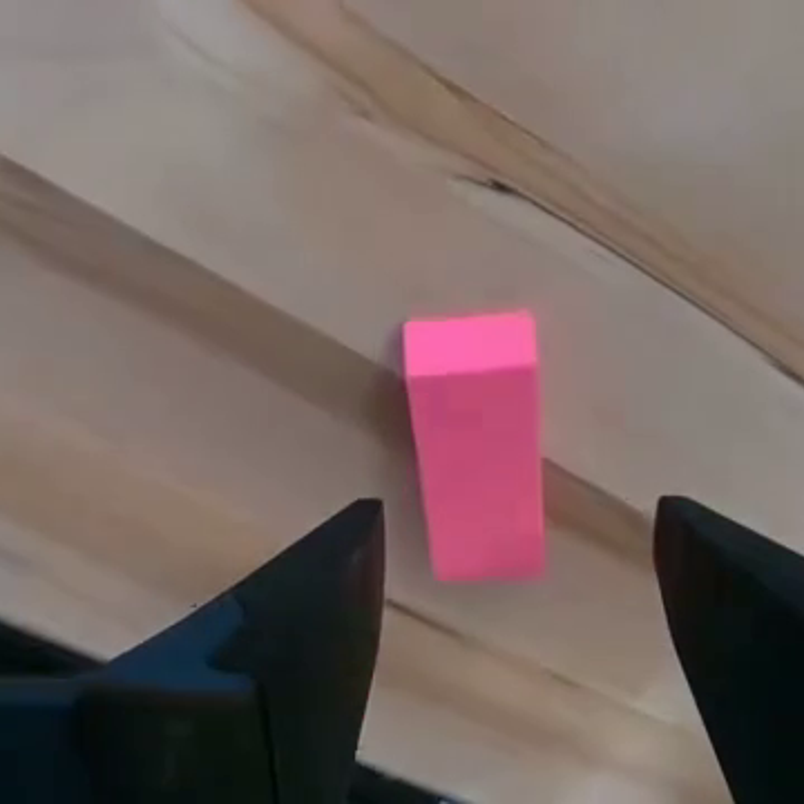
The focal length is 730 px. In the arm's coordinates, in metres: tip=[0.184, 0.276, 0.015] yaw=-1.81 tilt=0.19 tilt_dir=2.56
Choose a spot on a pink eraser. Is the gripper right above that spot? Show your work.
Pink eraser: pixel (474, 443)
Spot straight below the gripper: (529, 471)
Offset right in the picture ≈ -0.010 m
Offset up in the picture ≈ 0.006 m
Picture right, in the arm's axes = (cos(yaw), sin(yaw)) = (cos(-1.81), sin(-1.81)) = (-0.237, -0.972)
Picture up, in the arm's axes = (-sin(yaw), cos(yaw)) = (0.972, -0.237)
Move = offset right * picture right + offset up * picture up = -0.010 * (-0.237, -0.972) + 0.006 * (0.972, -0.237) = (0.008, 0.008) m
Target = tip + move = (0.184, 0.276) + (0.008, 0.008) = (0.192, 0.284) m
Length of the move = sqrt(0.008^2 + 0.008^2) = 0.011 m
Lined up (within 0.02 m)? 0.011 < 0.02, so yes
